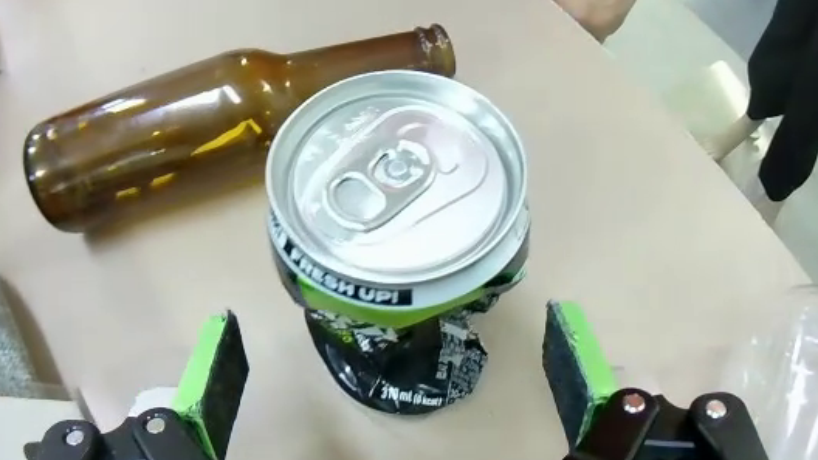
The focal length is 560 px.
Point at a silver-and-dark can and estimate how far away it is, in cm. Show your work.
Pixel: (398, 169)
Opposite edges: (274, 247), (528, 237)
Apparent size = √((528 - 274)² + (247 - 237)²) = 254 px
Actual size ≈ 5.2 cm
Distance from the camera = focal length · actual size / apparent size = 560 · 5.2 / 254 = 11.5 cm
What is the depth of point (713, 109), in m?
1.177
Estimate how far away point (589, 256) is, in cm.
22.8
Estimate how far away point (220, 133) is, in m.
0.224
